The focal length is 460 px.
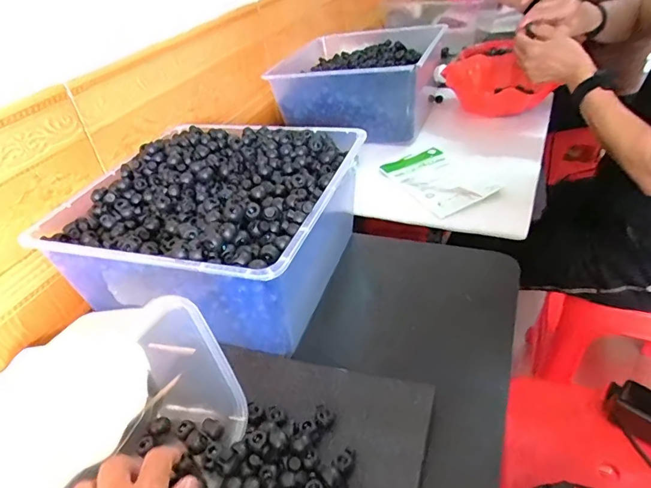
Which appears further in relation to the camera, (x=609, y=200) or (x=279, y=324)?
(x=609, y=200)

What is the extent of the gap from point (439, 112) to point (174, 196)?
2.157ft

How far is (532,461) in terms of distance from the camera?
2.092 feet

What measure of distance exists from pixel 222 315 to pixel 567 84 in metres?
0.713

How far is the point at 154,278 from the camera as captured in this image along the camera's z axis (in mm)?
437

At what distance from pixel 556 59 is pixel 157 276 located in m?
0.663

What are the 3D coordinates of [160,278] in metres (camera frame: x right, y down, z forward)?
(-0.156, 0.033, 0.432)

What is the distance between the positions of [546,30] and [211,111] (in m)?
0.558

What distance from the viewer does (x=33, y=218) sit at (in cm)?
50.1

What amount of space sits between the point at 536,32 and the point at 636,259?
42.7 cm

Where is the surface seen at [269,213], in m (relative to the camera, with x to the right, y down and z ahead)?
(-0.054, -0.029, 0.440)

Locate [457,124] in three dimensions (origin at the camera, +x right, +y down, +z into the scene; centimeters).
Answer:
(28.0, -25.4, 97.1)

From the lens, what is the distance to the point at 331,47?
1026mm

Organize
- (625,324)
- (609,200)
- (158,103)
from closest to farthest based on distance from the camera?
(158,103) < (609,200) < (625,324)

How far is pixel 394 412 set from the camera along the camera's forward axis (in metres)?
0.405

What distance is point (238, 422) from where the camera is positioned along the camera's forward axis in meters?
0.404

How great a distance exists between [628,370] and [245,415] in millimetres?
1372

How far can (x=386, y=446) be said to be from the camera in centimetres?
38.6

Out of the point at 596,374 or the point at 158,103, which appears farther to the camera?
the point at 596,374

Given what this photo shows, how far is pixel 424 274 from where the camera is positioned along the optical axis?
1.837 ft

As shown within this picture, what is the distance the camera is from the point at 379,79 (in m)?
0.738

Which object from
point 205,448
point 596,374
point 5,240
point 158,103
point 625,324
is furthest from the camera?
point 596,374

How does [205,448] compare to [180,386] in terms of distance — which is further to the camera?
[180,386]
